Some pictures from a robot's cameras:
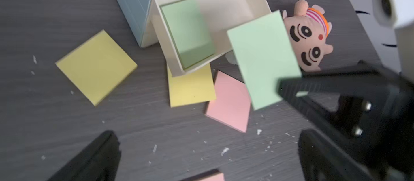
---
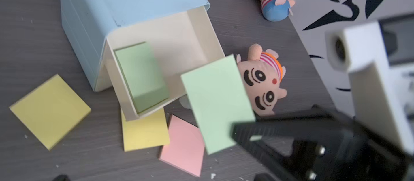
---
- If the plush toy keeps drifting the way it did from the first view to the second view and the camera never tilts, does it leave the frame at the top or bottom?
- bottom
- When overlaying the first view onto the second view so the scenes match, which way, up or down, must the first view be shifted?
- down
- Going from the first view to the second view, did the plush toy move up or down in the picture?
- down
